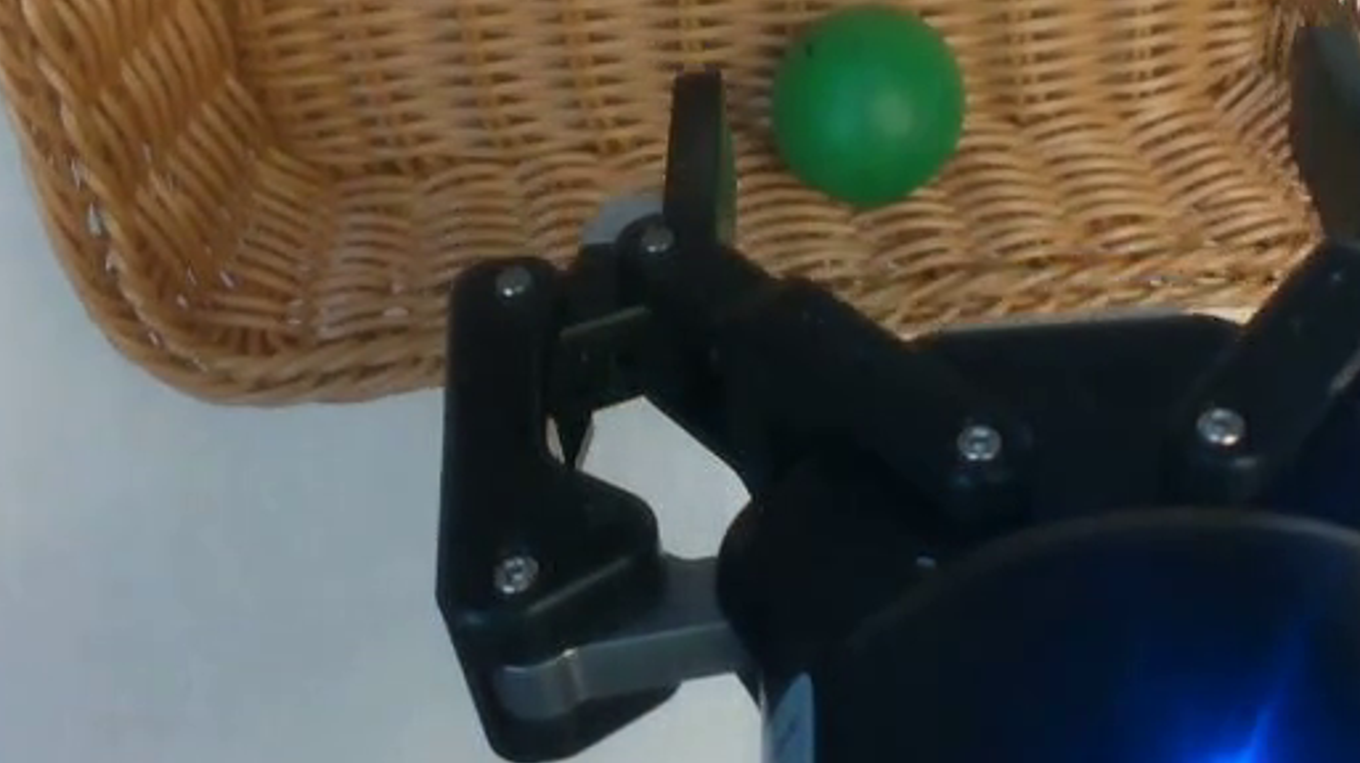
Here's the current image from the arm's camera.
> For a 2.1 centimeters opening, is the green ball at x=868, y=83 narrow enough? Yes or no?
no
